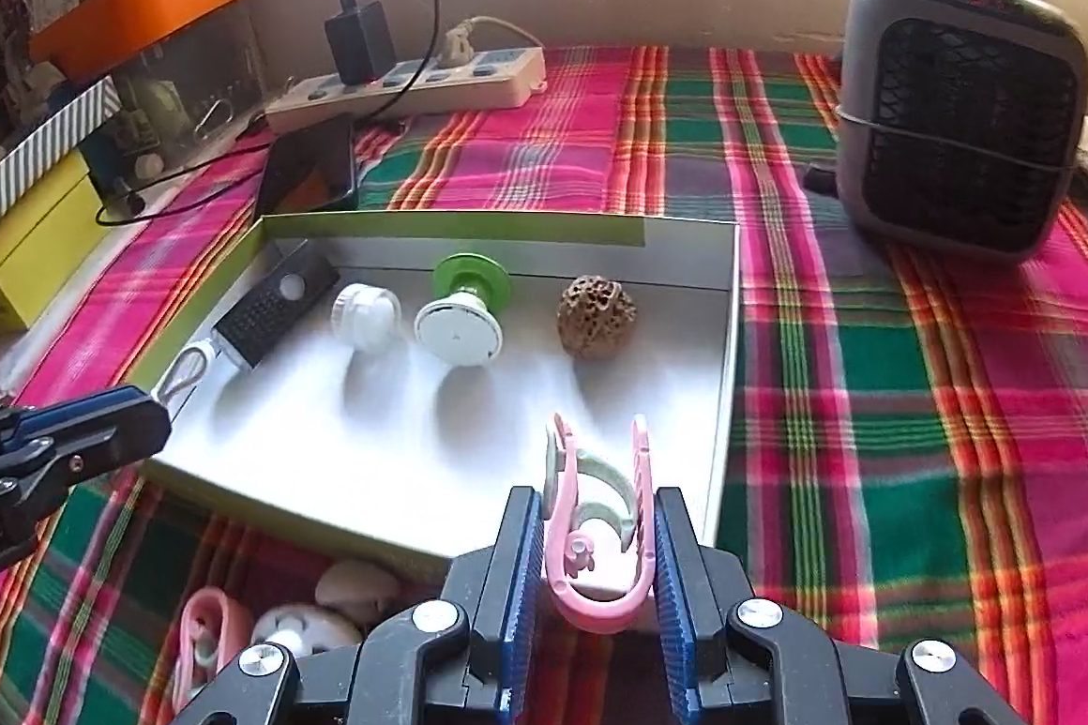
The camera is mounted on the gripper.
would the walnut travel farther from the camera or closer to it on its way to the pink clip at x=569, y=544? Closer.
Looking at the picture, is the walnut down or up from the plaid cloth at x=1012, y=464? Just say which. Up.
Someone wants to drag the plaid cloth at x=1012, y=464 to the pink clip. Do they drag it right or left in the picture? Left.
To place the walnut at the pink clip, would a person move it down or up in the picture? Down.
